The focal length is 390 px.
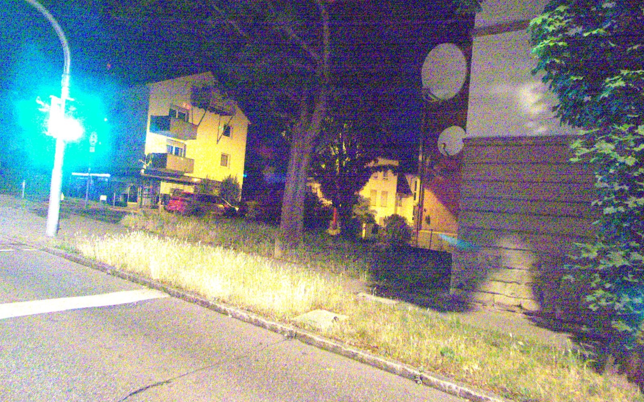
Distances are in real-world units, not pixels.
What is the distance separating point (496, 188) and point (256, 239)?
714 centimetres

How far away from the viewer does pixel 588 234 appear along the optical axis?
6274 millimetres

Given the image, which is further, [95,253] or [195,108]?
[195,108]

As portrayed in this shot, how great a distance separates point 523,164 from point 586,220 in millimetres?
1295

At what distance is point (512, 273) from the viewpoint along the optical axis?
6753mm

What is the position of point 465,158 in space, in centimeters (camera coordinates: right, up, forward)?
(268, 76, 733)

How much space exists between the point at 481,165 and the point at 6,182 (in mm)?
27828

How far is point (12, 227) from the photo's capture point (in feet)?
33.1

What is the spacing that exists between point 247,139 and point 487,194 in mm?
33686

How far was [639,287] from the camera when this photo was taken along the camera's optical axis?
376 cm

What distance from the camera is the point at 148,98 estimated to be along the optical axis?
29346 millimetres

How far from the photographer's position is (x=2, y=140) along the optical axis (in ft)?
158

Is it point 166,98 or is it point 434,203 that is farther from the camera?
point 166,98

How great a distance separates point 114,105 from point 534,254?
3316 centimetres

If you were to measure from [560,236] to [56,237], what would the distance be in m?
10.6

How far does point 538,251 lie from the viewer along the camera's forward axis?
665 cm

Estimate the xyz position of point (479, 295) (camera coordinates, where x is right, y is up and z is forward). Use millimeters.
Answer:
(2831, -1630, 7024)

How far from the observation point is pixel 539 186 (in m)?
6.70

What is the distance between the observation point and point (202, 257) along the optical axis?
7359mm

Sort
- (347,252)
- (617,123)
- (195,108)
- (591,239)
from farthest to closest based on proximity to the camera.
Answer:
(195,108)
(347,252)
(591,239)
(617,123)

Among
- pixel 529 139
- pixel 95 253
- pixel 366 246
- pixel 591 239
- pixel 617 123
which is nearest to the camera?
pixel 617 123

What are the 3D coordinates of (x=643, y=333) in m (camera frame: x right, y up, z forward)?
(2.98, -1.19, 3.64)

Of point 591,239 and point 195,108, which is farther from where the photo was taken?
point 195,108
